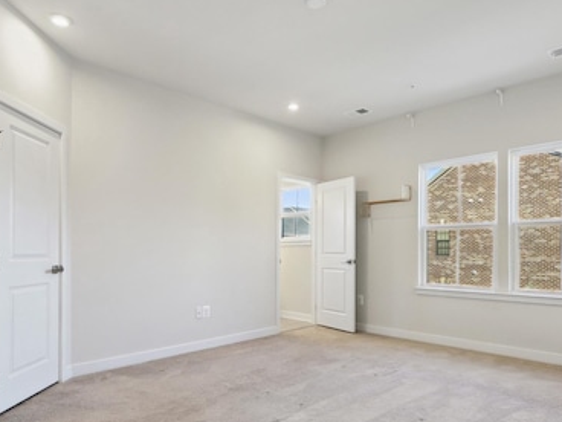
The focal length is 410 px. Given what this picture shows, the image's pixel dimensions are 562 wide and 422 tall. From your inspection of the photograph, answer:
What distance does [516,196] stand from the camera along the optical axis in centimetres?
422

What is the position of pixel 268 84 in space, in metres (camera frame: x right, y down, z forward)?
(-0.12, -1.28, 4.29)

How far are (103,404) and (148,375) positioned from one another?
2.14 feet

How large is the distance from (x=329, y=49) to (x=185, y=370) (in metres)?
3.10

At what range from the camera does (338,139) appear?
596 centimetres

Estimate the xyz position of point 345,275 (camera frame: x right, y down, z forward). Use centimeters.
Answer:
(89, 89, 543)

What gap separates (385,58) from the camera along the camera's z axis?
3676mm

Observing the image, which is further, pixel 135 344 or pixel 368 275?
pixel 368 275

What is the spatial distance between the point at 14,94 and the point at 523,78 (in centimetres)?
443

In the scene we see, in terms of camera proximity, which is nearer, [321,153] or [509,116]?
[509,116]

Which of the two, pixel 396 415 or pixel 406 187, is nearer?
pixel 396 415

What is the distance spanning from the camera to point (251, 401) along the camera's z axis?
292 centimetres

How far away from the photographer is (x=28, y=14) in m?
3.12

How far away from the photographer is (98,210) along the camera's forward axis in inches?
151

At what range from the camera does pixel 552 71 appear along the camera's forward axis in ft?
12.6

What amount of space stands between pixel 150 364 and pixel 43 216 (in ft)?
5.46

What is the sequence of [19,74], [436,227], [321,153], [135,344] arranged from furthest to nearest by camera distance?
[321,153], [436,227], [135,344], [19,74]

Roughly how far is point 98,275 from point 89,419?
55.9 inches

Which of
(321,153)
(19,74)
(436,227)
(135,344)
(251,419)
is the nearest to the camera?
(251,419)

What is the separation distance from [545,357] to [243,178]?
3.76m

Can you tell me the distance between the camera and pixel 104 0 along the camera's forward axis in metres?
2.93

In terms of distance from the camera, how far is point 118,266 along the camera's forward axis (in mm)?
3916

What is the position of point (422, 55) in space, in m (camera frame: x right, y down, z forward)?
(1.25, -1.35, 3.60)
